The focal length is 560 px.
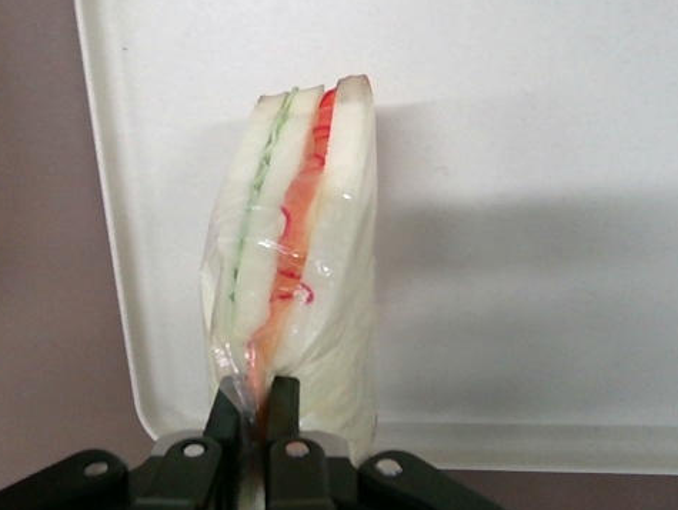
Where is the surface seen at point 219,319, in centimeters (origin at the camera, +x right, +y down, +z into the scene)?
(-3.5, 1.9, 16.1)

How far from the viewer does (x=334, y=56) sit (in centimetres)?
24.7

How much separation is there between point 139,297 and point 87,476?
0.620 ft

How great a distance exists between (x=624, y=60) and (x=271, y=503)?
230 millimetres

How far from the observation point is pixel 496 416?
0.931ft

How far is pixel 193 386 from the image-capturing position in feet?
0.973

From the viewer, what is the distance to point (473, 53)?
0.792ft

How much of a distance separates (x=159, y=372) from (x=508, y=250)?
0.190 m

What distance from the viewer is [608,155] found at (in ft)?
0.811

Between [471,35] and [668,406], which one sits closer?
[471,35]

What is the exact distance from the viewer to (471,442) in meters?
0.286

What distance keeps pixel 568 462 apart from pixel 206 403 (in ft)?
0.610

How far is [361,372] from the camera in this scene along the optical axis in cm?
18.6

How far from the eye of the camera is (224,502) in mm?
128

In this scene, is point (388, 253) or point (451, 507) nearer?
point (451, 507)

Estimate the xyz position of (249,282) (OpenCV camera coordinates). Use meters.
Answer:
(-0.026, 0.008, 0.161)

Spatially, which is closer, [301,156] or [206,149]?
[301,156]

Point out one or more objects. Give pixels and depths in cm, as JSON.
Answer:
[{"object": "sandwich", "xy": [297, 266], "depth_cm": 16.3}, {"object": "tray", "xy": [585, 109], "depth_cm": 24.3}]
